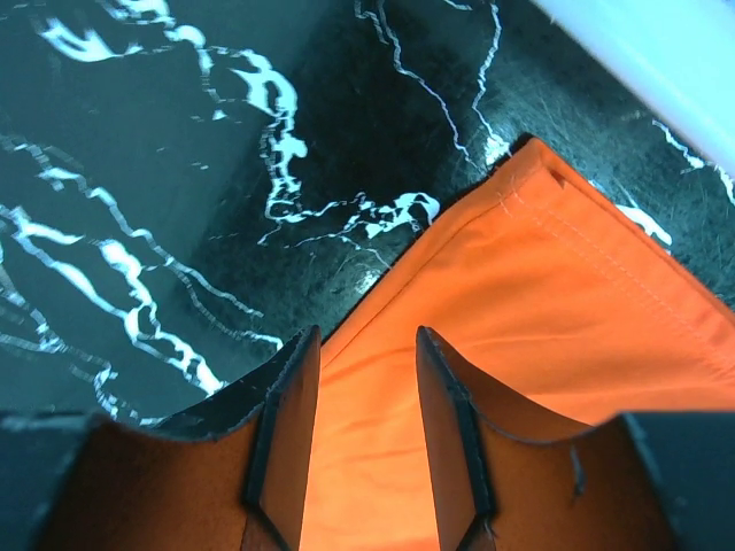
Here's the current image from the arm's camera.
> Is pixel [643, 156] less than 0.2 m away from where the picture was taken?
yes
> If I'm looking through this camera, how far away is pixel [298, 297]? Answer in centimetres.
about 20.3 cm
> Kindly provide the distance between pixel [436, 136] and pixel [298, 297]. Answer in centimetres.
about 9.2 cm
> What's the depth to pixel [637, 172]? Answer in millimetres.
about 163 mm
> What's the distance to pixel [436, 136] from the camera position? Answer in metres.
about 0.167 m
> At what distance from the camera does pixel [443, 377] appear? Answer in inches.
about 4.0 in
